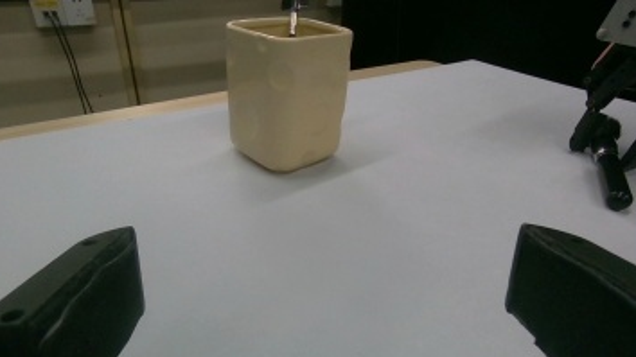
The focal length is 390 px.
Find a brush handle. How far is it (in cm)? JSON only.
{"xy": [615, 180], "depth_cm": 31.9}
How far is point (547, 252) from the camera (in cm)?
8.0
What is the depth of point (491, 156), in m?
0.38
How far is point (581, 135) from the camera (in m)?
0.38
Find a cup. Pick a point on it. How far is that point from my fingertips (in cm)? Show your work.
Where the fingertips would meet: pixel (319, 241), depth ≈ 11.4 cm
Cup: pixel (290, 99), depth ≈ 28.9 cm
Forward = object depth − fingertip depth = 28.9 − 11.4 = 17.5 cm
Right of the fingertips ≈ -0.7 cm
Down from the fingertips ≈ -9.3 cm
Straight-line distance = √(forward² + right² + down²) = √(17.5² + (-0.7)² + (-9.3)²) = 19.8 cm
